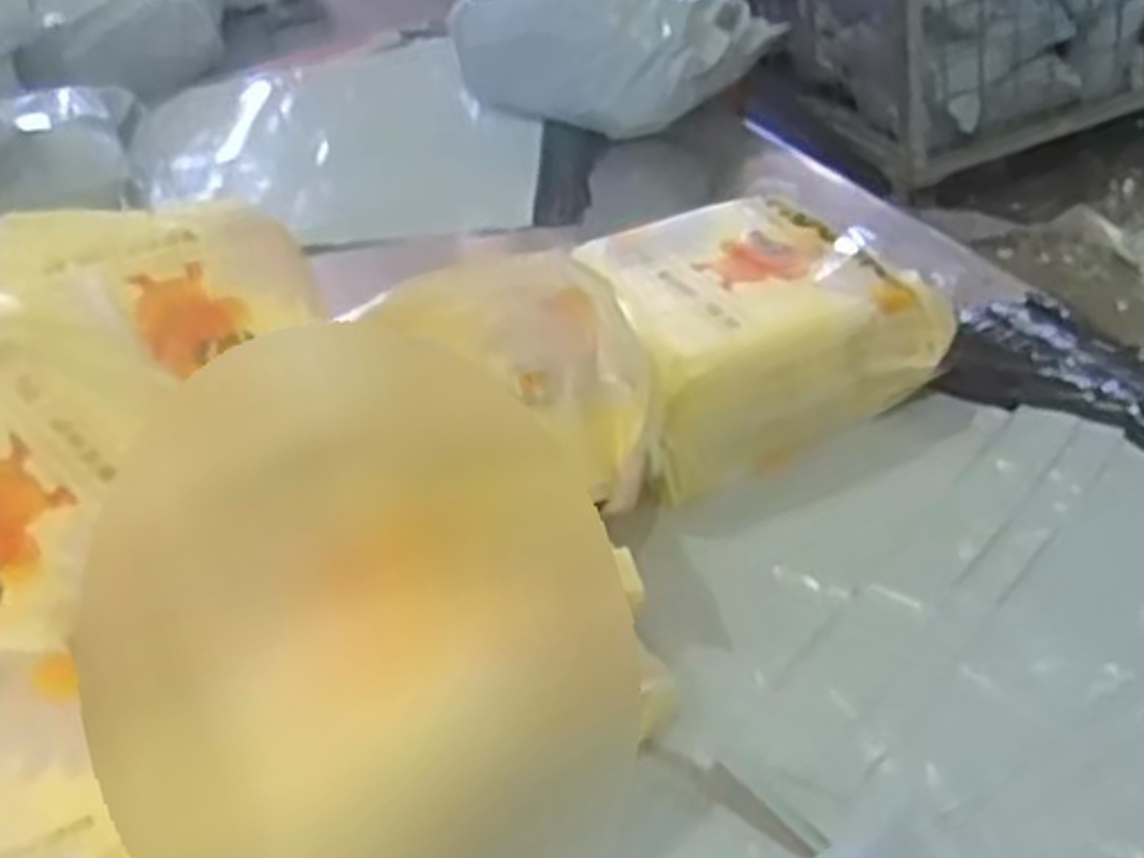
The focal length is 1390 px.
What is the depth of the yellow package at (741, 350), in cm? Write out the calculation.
Opposite edges: (651, 432), (956, 321)
Actual size ≈ 25.8 cm
Size in the image = √((956 - 651)² + (432 - 321)²) = 325 px
Depth = focal length × actual size / size in the image = 1390 × 25.8 / 325 = 110.3 cm
